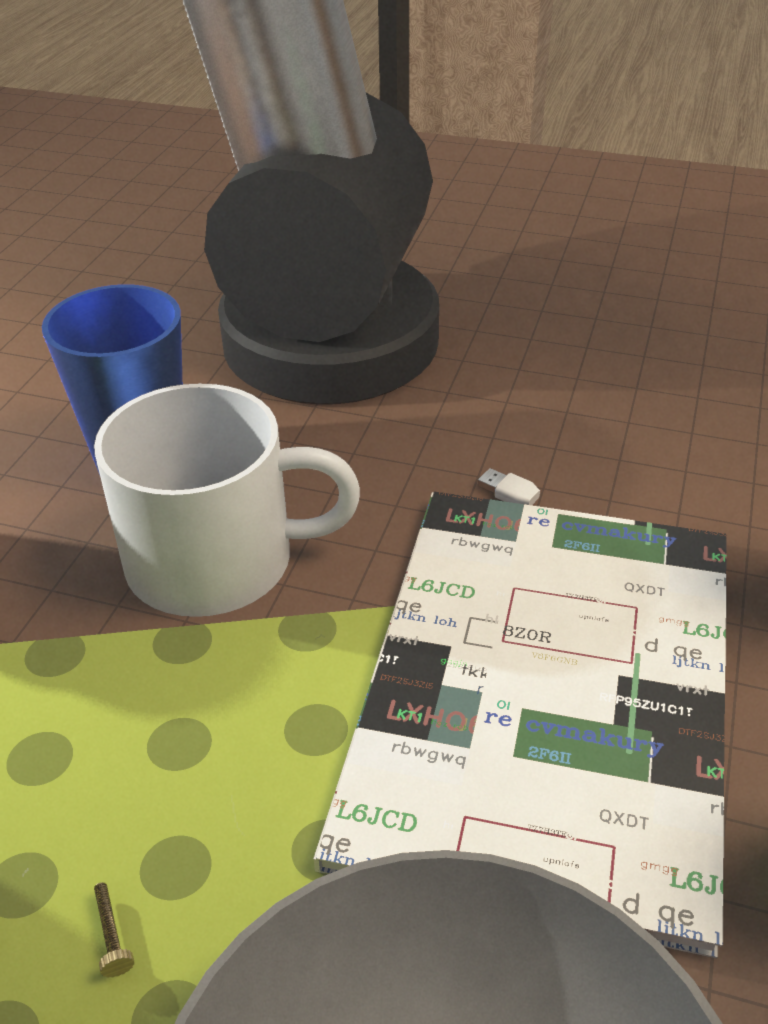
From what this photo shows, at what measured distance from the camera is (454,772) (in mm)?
437

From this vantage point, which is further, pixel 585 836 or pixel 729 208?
pixel 729 208

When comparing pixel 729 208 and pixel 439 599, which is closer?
pixel 439 599

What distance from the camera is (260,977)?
0.36m

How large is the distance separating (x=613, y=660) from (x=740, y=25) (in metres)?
3.36

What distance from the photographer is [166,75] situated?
119.96 inches

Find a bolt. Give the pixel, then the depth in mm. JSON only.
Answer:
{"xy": [115, 955], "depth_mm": 380}

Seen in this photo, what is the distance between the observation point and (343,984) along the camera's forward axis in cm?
36.9

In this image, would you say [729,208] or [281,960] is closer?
[281,960]

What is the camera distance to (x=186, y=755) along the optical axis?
45.7 cm

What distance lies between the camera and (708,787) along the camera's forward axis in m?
0.43

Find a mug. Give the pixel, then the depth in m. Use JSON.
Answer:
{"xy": [214, 524], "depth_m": 0.482}

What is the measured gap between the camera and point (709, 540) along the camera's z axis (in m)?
0.54

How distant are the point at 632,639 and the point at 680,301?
323 mm

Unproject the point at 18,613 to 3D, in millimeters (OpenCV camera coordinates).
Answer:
(-176, 49, 521)

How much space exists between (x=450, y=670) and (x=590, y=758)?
7.2 cm

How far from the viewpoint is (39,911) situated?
0.41 metres

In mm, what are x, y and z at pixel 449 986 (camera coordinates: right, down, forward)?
(23, 164, 373)

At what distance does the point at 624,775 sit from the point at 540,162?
24.02 inches
